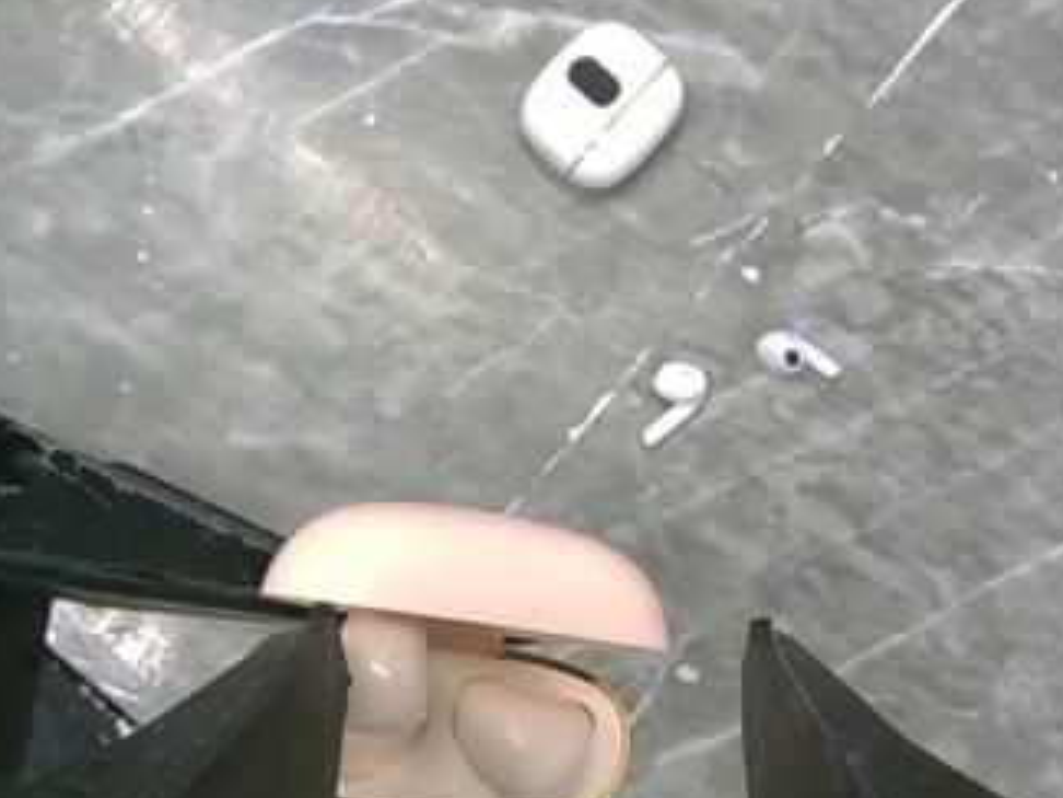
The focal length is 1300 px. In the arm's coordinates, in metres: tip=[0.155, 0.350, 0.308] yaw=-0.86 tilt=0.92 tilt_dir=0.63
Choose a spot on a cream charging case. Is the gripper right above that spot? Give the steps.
Cream charging case: pixel (480, 582)
Going straight down, the gripper lands at: (530, 648)
Offset right in the picture ≈ -0.006 m
Offset up in the picture ≈ 0.008 m
Picture right, in the arm's axes = (cos(yaw), sin(yaw)) = (cos(-0.86), sin(-0.86)) = (0.652, -0.758)
Picture up, in the arm's axes = (-sin(yaw), cos(yaw)) = (0.758, 0.652)
Move = offset right · picture right + offset up · picture up = -0.006 · (0.652, -0.758) + 0.008 · (0.758, 0.652) = (0.002, 0.010) m
Goal = tip + move = (0.155, 0.350) + (0.002, 0.010) = (0.157, 0.360) m
Length of the move = √(0.002² + 0.010²) = 0.010 m
Lined up (within 0.02 m)? 0.010 < 0.02, so yes
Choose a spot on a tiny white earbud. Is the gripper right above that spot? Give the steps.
Tiny white earbud: pixel (385, 648)
Going straight down, the gripper lands at: (530, 648)
Offset right in the picture ≈ -0.018 m
Offset up in the picture ≈ -0.001 m
Picture right, in the arm's axes = (cos(yaw), sin(yaw)) = (cos(-0.86), sin(-0.86)) = (0.652, -0.758)
Picture up, in the arm's axes = (-sin(yaw), cos(yaw)) = (0.758, 0.652)
Move = offset right · picture right + offset up · picture up = -0.018 · (0.652, -0.758) + (-0.001) · (0.758, 0.652) = (-0.012, 0.013) m
Goal = tip + move = (0.155, 0.350) + (-0.012, 0.013) = (0.143, 0.363) m
Length of the move = √((-0.012)² + 0.013²) = 0.018 m
Lined up (within 0.02 m)? 0.018 < 0.02, so yes
